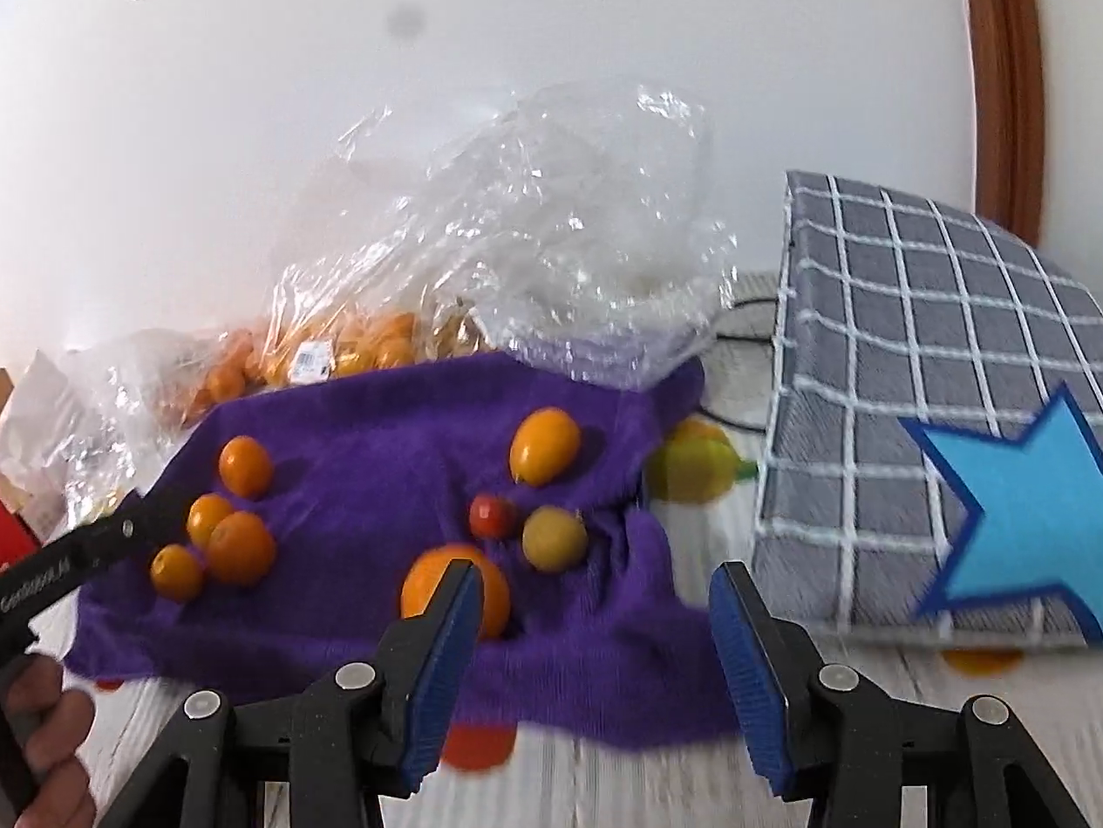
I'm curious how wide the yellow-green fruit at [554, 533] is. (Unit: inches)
1.1 inches
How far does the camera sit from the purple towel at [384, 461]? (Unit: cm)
30.9 centimetres
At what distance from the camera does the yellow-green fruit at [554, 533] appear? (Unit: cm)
21.7 centimetres
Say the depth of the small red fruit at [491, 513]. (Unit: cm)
23.5 centimetres
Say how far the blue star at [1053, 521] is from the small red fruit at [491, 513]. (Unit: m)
0.252 metres
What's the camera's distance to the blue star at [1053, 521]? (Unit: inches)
6.5 inches
